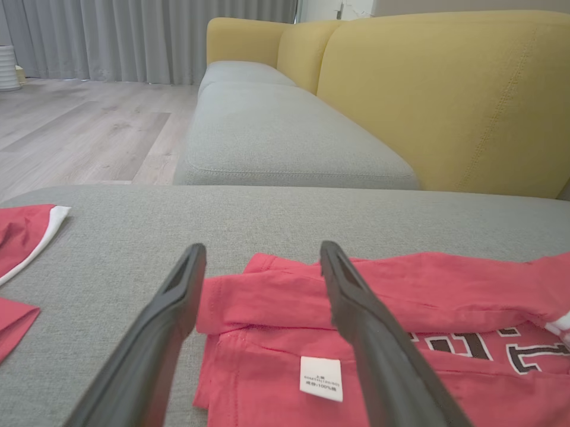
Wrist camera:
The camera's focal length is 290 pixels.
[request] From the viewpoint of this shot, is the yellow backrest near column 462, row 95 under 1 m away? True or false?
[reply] true
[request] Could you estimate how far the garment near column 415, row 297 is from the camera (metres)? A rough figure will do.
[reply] 0.24 m
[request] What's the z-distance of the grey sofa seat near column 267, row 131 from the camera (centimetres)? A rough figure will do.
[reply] 73 cm
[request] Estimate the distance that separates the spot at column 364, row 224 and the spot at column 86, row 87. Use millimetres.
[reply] 3474 mm
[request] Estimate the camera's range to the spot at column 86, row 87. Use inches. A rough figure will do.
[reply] 110 in
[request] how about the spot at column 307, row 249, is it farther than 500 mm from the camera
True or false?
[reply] false
